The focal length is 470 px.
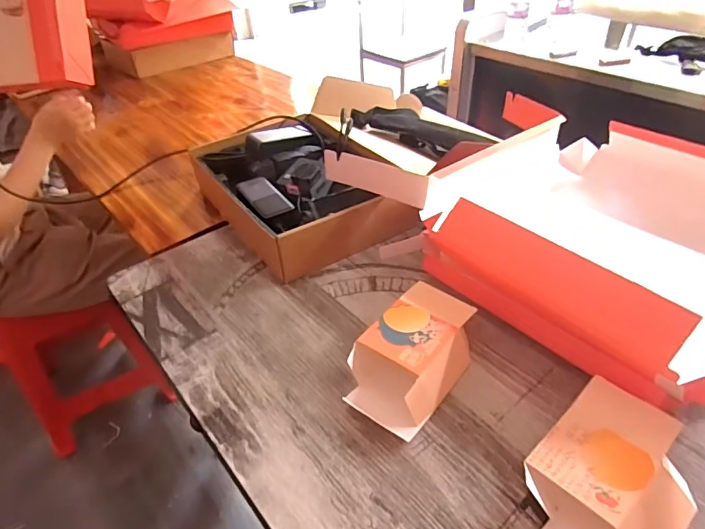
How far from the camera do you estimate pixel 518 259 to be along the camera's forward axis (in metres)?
0.554

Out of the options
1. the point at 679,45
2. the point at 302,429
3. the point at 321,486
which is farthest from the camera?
the point at 679,45

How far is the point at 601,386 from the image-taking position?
1.562 ft

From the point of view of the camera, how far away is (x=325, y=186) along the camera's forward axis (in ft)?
2.711

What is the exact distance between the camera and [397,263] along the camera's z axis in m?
0.712

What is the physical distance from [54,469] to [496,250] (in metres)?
1.342

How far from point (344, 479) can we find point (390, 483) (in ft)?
0.149

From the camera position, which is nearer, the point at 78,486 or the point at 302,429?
the point at 302,429

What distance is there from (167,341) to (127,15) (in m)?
1.071

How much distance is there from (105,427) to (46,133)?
2.771ft

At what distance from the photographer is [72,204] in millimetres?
1223

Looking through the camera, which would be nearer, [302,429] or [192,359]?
[302,429]

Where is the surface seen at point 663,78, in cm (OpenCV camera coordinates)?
(73.4, -43.8, 109.1)

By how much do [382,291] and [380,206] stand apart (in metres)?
0.132

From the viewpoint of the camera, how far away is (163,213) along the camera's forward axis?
862mm

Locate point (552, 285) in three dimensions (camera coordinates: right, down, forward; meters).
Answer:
(0.227, 0.024, 0.528)

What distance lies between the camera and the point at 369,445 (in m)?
0.485

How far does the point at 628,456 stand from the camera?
425mm

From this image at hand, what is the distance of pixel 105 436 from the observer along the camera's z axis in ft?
4.413

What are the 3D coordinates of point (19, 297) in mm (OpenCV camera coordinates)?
(-722, 72, 1028)

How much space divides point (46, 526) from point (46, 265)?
2.143 ft

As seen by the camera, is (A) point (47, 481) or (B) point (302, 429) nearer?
(B) point (302, 429)

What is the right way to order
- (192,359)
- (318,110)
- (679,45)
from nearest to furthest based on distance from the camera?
(192,359) → (318,110) → (679,45)
